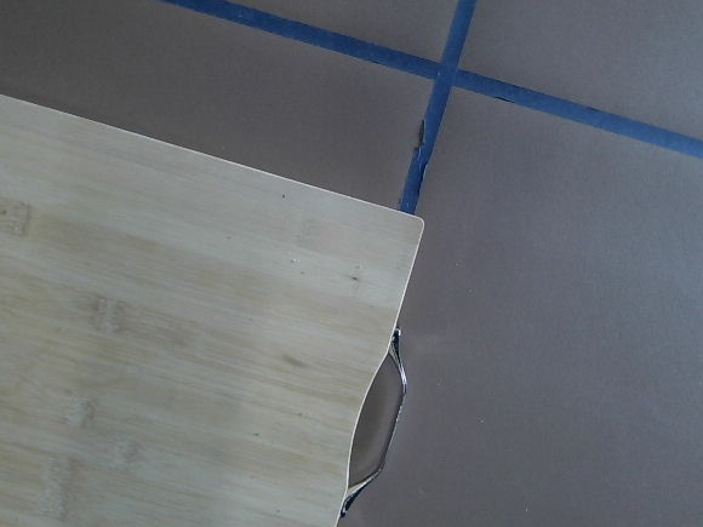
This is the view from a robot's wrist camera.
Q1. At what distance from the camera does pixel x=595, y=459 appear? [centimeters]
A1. 34.7 centimeters

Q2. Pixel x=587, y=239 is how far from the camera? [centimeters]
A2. 34.1 centimeters

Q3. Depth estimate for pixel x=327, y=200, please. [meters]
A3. 0.323 meters

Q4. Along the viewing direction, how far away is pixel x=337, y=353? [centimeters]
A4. 32.5 centimeters

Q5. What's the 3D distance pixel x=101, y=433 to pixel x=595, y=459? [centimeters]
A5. 29.7 centimeters

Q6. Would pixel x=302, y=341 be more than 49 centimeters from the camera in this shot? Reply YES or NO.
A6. NO

